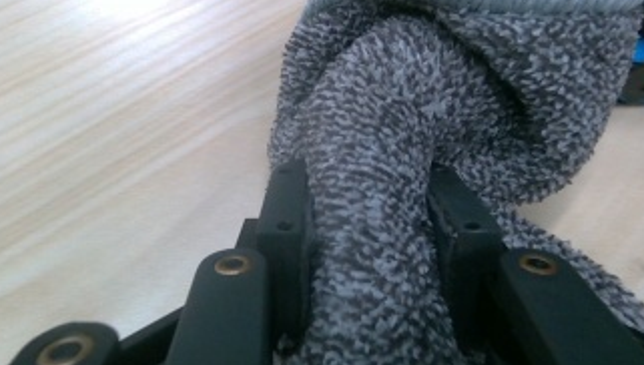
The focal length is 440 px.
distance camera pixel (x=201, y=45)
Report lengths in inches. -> 6.0 inches
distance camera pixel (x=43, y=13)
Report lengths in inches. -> 6.1 inches
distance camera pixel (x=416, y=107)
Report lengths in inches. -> 3.2 inches
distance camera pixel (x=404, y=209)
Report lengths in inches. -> 2.8 inches
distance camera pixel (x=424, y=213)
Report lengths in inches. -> 2.9 inches
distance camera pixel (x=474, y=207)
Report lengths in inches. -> 2.8 inches
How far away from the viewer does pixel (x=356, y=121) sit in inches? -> 3.1 inches
